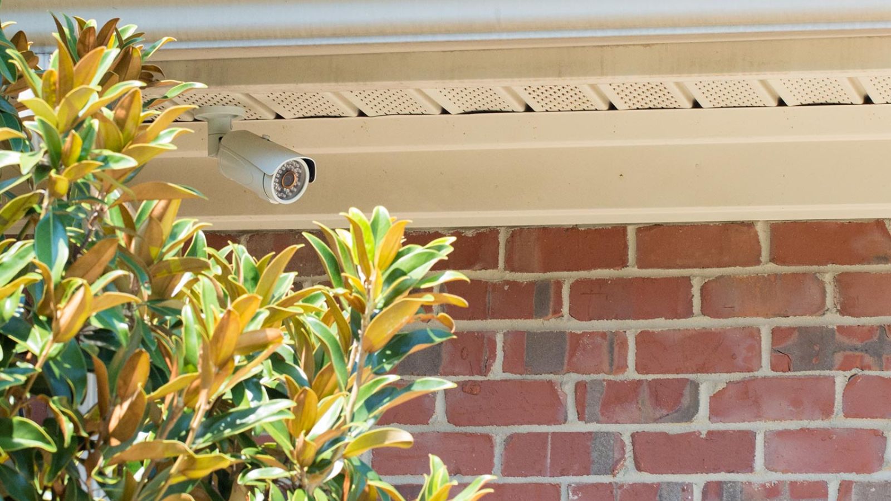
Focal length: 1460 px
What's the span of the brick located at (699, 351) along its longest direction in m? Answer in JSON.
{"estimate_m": 0.23}
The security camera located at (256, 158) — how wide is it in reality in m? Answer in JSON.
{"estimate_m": 0.08}
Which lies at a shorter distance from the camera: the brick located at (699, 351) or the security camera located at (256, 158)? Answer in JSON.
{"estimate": "security camera"}
